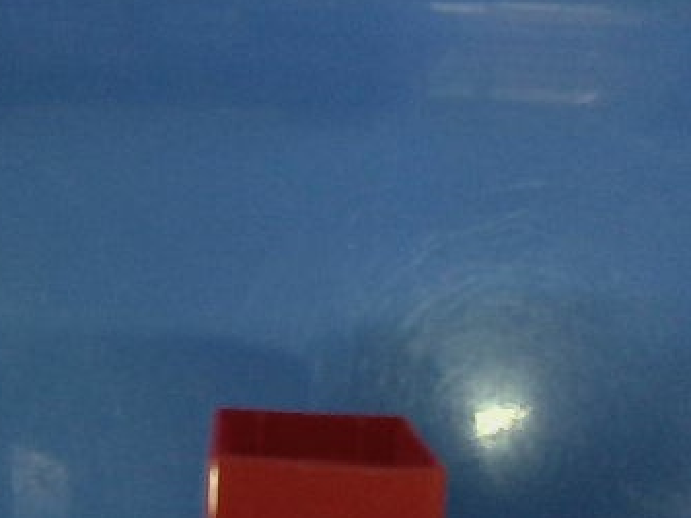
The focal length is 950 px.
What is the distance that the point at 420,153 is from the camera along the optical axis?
17.9 cm

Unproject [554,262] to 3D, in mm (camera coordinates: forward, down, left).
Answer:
(184, 1, -39)

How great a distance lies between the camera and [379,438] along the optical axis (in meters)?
0.146

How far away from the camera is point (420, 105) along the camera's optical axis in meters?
0.179

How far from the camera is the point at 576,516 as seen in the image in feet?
0.608

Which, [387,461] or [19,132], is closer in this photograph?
[387,461]

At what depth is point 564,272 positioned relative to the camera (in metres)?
0.184

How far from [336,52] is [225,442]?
7.7 centimetres

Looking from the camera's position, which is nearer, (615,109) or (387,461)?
(387,461)

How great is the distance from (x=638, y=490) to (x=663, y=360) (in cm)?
2.5

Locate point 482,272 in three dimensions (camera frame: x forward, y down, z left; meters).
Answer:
(0.182, 0.003, -0.025)

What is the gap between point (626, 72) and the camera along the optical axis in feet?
0.607

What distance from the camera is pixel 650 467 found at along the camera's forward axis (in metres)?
0.187

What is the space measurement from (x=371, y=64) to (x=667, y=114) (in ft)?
0.185

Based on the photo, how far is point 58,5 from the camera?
16.7 cm

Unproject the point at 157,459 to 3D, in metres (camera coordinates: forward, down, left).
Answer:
(0.172, 0.037, 0.035)

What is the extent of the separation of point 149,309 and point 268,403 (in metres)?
0.028

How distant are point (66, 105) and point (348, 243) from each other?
57mm

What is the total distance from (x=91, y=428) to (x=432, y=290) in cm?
6.8

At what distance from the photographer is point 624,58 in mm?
185
